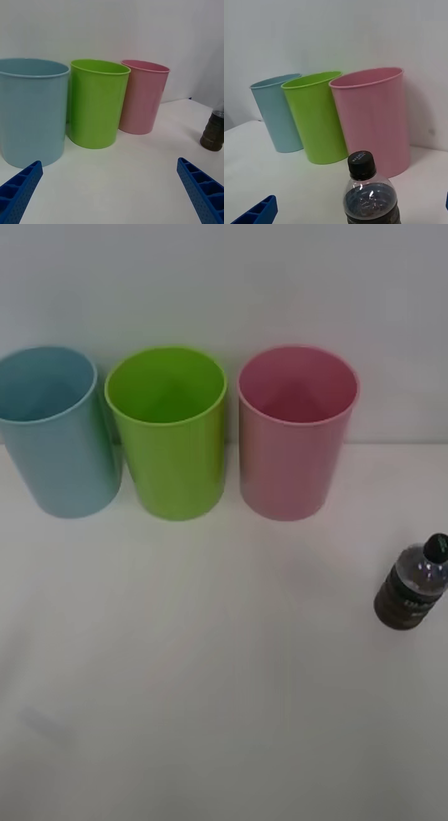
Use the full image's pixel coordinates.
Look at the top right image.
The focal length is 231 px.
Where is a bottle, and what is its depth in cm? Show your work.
Position in the image: (373, 220)
Edges: (347, 220), (399, 211)
Span in pixels = sqrt((399 - 347)**2 + (220 - 211)**2) = 53 px
Real span ~ 6.5 cm
Distance from the camera = focal length * real span / span in pixels = 231 * 6.5 / 53 = 28.3 cm
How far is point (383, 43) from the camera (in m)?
0.547
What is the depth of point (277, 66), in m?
0.820
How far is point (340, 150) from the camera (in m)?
0.607
